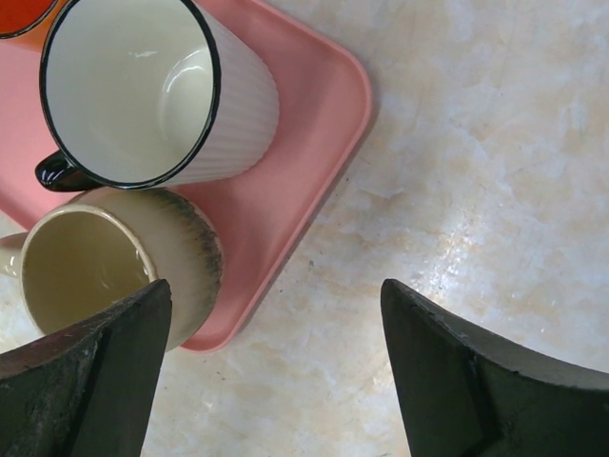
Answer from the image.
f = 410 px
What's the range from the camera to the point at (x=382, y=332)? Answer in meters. 0.264 meters
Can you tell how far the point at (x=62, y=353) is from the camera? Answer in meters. 0.078 meters
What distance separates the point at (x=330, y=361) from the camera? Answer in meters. 0.274 meters
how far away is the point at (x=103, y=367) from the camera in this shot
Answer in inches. 3.5 inches
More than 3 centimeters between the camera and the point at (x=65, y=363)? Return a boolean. true
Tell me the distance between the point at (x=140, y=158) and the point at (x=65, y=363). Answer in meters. 0.170 meters
